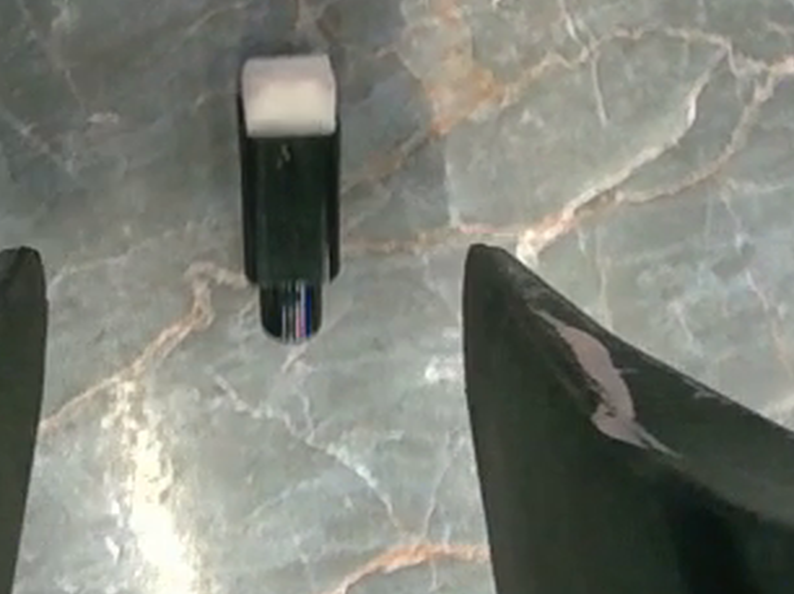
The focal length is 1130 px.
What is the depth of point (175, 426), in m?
0.175
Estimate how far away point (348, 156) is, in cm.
15.5
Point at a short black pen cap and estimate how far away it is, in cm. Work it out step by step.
Pixel: (286, 188)
Endpoints: (241, 198), (337, 196)
Apparent size = sqrt((337 - 241)**2 + (198 - 196)**2) = 96 px
True size ~ 1.2 cm
Distance from the camera = focal length * true size / apparent size = 1130 * 1.2 / 96 = 14.1 cm
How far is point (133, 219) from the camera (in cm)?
15.8
